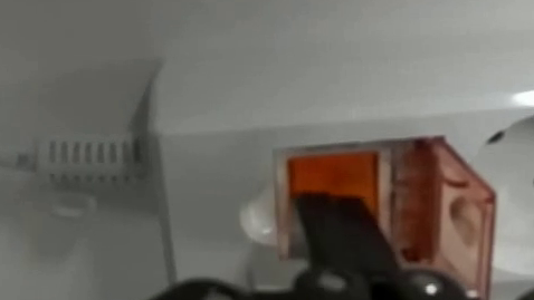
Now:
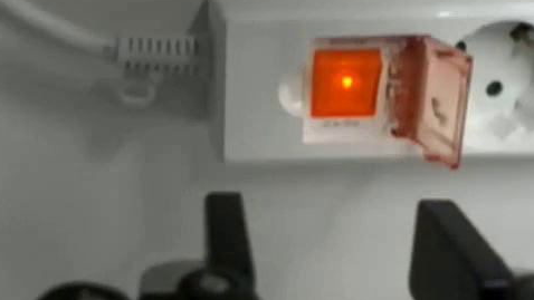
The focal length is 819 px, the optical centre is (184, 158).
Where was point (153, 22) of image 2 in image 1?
[92, 105]
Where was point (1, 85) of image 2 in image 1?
out of view
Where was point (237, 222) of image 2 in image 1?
on the gripper
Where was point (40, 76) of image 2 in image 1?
out of view
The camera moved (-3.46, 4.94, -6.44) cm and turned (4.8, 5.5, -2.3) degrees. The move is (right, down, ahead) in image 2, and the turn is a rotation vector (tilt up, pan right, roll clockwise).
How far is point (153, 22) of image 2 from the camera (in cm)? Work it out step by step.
Match in image 1: (92, 105)
Lens distortion: small
Corrected for the turn = (92, 105) rotated by (-4.8, -5.5, 2.3) degrees = (12, 168)
Parallax in y = 168 - 22 = 146 px
Pixels from centre = 168 - 158 = 10 px
Depth = (focal length * move down - pixels from centre * move ahead) / parallax = (819 * 4.94 - 10 * (-6.44)) / 146 = (4045.86 - (-64.4)) / 146 = 4110.26 / 146 = 28.2 cm
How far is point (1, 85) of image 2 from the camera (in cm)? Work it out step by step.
Match in image 1: out of view, so can't triangulate
Depth ≈ 28.5 cm
